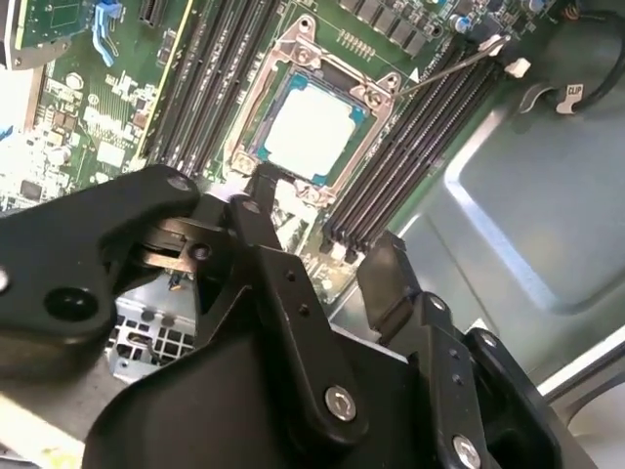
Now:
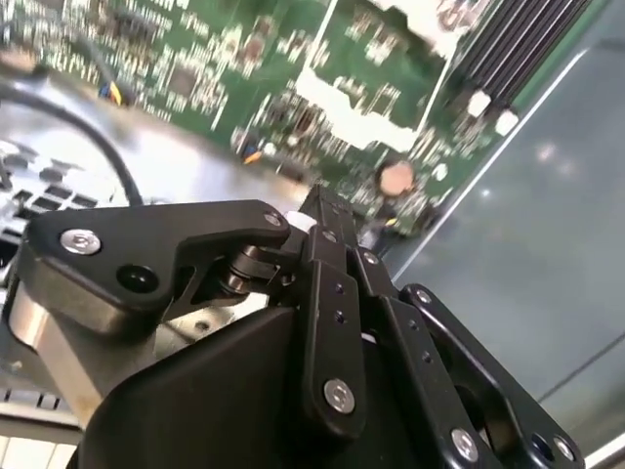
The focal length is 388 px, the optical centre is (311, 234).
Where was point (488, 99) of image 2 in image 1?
[345, 248]
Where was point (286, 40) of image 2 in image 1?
hidden
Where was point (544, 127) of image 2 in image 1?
hidden
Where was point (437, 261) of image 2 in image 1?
hidden
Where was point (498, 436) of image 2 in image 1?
on the gripper
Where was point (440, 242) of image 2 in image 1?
hidden
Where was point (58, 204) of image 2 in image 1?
hidden
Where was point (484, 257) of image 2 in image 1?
hidden
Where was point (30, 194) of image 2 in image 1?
hidden
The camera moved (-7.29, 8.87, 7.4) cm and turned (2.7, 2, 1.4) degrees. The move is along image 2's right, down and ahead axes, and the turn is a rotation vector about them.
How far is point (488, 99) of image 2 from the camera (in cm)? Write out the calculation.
Match in image 1: (345, 248)
Lens distortion: small
Without the rotation = (345, 248) rotated by (-2.7, -2, -1.4) degrees = (332, 266)
Disparity in y = 266 - 99 = 167 px
Pixels from centre = 266 - 234 = 32 px
Depth = (focal length × move down - pixels from centre × move ahead) / disparity = (388 × 8.87 - 32 × 7.4) / 167 = (3441.56 - 236.8) / 167 = 3204.76 / 167 = 19.2 cm
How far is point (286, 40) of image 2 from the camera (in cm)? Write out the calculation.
Match in image 1: hidden, so can't triangulate
Depth by eye ≈ 17.9 cm
